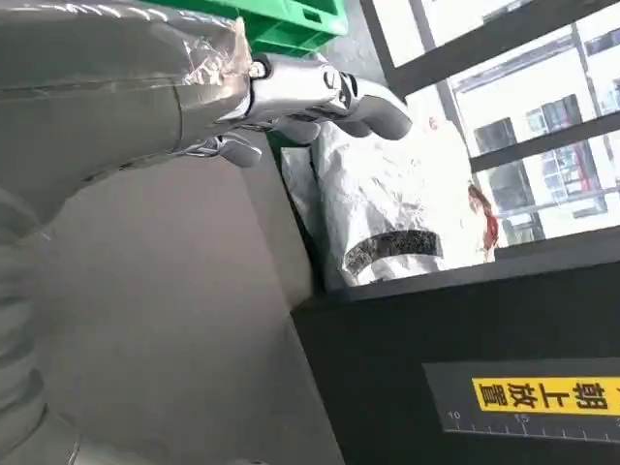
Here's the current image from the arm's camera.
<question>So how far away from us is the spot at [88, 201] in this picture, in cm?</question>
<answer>Looks like 19.5 cm.</answer>
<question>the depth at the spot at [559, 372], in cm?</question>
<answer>I'd estimate 20.2 cm.</answer>
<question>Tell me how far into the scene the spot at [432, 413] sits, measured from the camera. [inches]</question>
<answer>Depth: 9.8 in.</answer>
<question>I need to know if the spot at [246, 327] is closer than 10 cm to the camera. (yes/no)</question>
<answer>no</answer>
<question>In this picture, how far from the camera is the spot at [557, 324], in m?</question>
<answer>About 0.198 m.</answer>
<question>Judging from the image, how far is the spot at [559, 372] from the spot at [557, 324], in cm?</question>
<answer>~2.6 cm</answer>
